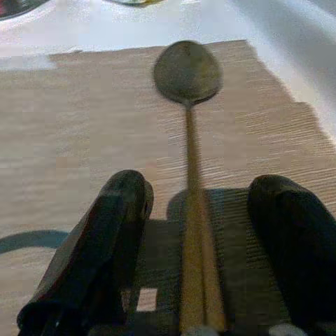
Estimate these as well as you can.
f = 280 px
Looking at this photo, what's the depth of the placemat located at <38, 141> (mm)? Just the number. 141
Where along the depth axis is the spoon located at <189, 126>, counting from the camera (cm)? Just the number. 14.1
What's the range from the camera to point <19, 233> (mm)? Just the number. 106
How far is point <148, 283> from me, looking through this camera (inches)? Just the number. 3.6
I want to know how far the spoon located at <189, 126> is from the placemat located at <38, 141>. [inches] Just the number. 2.9
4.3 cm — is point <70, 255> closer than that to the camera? No.
